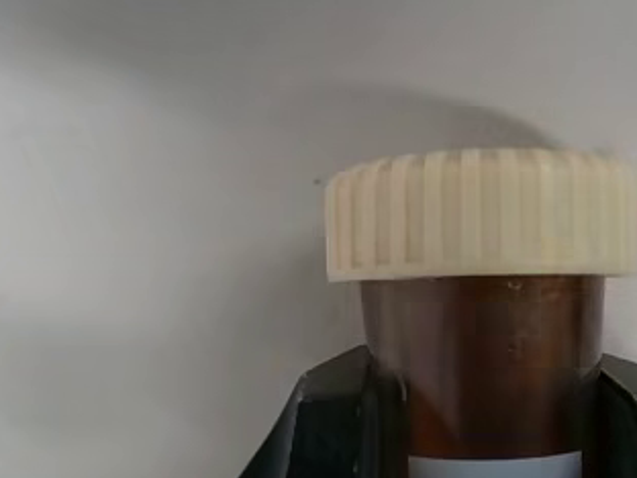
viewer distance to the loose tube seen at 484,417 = 0.076 meters
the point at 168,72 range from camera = 0.112 meters
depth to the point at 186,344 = 0.107 meters
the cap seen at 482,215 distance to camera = 0.074 meters
